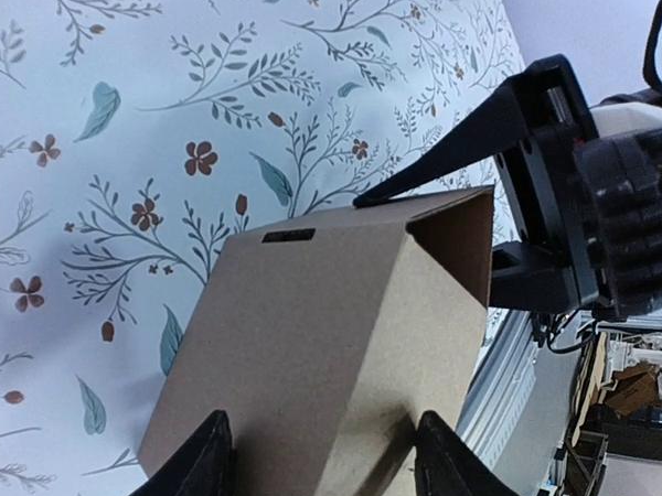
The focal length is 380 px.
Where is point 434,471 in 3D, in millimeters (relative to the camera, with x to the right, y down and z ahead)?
(25, 53, 77)

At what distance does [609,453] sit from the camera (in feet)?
8.127

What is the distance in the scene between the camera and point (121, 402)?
0.131 metres

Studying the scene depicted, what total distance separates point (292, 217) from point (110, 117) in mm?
102

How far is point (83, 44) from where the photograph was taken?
0.117 meters

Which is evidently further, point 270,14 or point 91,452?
point 270,14

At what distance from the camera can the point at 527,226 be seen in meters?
0.165

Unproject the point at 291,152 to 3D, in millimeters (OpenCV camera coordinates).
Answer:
(-20, -50, 191)

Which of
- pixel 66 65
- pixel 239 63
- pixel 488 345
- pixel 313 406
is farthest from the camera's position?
pixel 488 345

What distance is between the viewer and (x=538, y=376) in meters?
0.486

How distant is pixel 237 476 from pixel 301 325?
0.046 m

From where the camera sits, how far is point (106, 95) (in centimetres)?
12.7

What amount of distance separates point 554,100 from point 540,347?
45.7cm

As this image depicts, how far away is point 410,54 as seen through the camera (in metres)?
0.269

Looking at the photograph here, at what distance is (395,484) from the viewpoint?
8.9 cm

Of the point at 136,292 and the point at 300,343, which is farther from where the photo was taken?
the point at 136,292

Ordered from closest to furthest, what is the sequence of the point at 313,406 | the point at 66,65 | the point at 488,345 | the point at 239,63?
the point at 313,406 < the point at 66,65 < the point at 239,63 < the point at 488,345

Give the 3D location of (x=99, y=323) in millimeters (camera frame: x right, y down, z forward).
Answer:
(-91, 30, 128)

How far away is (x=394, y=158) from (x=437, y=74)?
0.367ft

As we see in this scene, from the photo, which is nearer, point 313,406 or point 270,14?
point 313,406

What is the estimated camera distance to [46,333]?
0.113 m

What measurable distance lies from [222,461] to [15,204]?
0.379ft

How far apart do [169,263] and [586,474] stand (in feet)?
11.747
